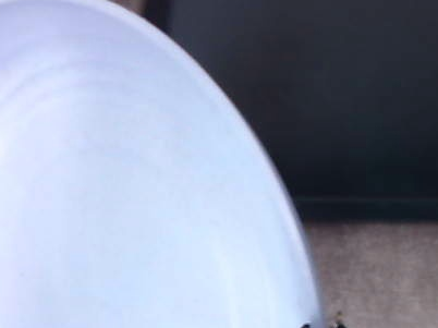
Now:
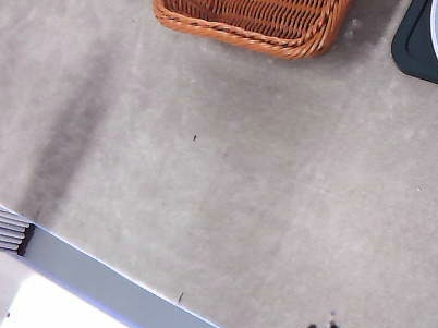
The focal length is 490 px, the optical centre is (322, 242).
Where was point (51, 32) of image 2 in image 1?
out of view
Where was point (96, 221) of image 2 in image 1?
out of view
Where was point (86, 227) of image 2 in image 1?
out of view
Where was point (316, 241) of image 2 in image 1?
out of view
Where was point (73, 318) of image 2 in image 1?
out of view
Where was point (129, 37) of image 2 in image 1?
out of view
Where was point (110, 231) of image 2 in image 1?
out of view
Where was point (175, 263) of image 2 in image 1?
out of view
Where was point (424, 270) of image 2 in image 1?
out of view
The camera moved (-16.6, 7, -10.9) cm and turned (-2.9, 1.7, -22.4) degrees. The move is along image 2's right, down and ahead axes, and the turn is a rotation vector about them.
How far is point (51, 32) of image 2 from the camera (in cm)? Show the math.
Match in image 1: out of view, so can't triangulate
Depth ≈ 59.2 cm
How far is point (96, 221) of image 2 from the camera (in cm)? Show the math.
Match in image 1: out of view, so can't triangulate
Depth ≈ 50.7 cm
